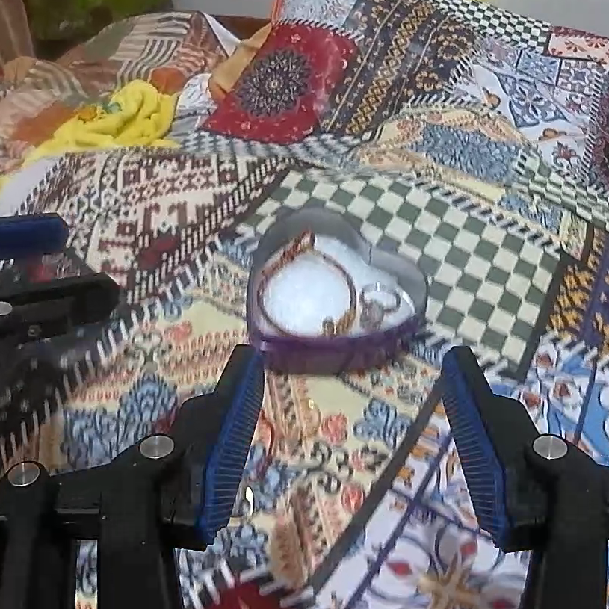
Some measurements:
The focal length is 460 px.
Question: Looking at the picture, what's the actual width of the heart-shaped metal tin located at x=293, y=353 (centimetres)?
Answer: About 9.4 cm.

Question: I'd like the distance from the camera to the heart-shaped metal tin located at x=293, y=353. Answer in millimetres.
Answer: About 223 mm.

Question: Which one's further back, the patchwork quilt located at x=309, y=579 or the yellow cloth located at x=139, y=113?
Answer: The yellow cloth.

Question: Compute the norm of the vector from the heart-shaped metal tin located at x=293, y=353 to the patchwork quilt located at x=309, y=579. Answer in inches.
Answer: About 4.3 in.

